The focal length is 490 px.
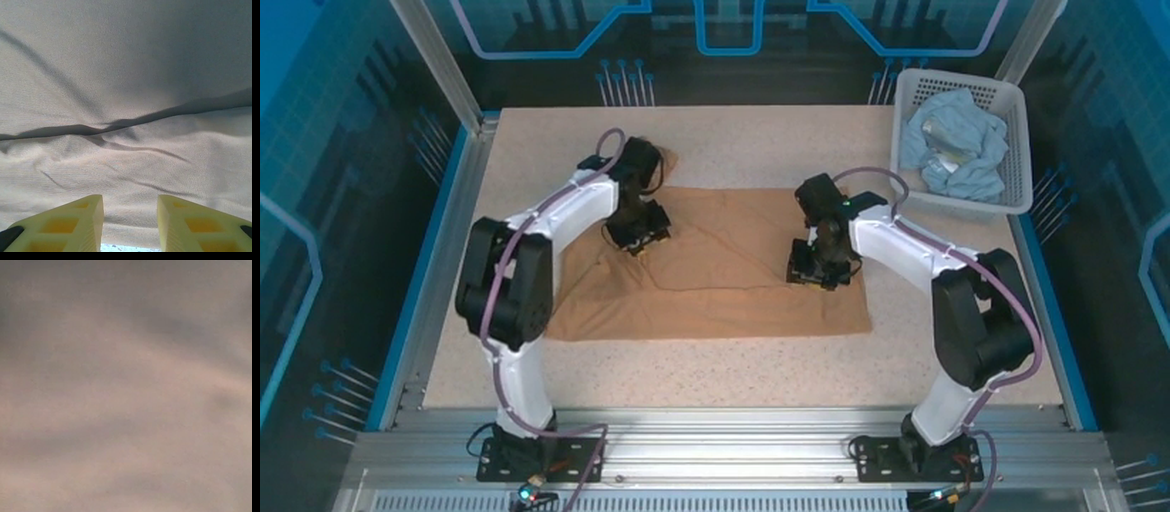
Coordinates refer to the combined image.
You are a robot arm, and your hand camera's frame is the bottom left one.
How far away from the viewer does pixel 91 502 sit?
0.489ft

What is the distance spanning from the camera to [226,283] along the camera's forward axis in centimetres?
13.7

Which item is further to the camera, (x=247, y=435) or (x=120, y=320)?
(x=247, y=435)

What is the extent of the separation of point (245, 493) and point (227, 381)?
41mm

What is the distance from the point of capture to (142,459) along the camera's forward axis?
149mm

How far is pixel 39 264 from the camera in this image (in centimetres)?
12.0

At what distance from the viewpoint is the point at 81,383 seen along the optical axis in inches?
5.28

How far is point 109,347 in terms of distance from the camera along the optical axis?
5.23 inches

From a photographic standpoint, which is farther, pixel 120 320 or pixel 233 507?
pixel 233 507

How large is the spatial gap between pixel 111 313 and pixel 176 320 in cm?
1.8

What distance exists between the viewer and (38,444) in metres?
0.137

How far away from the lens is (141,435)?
14.6cm

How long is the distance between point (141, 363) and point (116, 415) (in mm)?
16

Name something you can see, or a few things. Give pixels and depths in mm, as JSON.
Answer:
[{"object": "cloth", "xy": [198, 376], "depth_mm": 144}]

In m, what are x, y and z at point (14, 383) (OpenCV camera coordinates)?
(-0.030, -0.001, 0.128)

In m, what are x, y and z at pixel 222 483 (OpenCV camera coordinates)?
(0.030, 0.031, 0.161)
